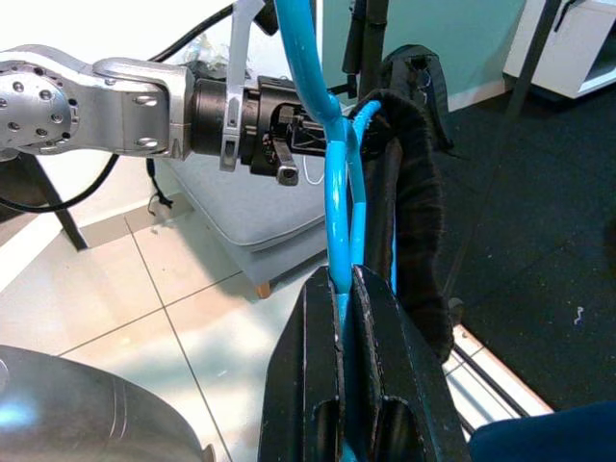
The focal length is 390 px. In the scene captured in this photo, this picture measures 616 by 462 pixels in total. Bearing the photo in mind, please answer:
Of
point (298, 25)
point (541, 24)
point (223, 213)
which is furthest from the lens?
point (223, 213)

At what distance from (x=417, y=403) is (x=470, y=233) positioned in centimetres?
70.7

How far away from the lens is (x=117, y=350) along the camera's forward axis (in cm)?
96.8

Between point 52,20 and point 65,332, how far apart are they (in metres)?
0.766

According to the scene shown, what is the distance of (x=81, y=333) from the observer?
1010 mm

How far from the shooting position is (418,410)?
0.207 ft

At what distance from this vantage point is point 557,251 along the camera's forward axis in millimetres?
1126

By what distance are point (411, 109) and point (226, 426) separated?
855 mm

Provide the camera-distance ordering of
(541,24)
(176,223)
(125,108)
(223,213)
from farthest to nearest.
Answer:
(176,223)
(223,213)
(541,24)
(125,108)

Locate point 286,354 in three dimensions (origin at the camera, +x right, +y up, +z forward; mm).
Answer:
(-4, -26, 76)

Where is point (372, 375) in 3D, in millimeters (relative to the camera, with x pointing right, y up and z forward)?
(11, -26, 68)

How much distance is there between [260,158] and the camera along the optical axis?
0.262 meters

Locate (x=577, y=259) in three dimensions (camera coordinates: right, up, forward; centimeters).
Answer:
(77.2, -10.1, 110.5)

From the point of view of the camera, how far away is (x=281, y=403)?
0.067m

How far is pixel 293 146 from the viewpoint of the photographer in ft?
0.855

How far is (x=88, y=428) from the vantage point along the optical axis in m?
0.312

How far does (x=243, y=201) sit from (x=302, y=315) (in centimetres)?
76.7

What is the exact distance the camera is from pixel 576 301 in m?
1.011

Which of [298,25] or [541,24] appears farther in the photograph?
[541,24]

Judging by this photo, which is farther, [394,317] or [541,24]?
[541,24]

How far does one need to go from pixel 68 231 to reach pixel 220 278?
0.541 m

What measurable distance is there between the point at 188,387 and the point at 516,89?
2.929ft

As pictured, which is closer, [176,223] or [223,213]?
[223,213]
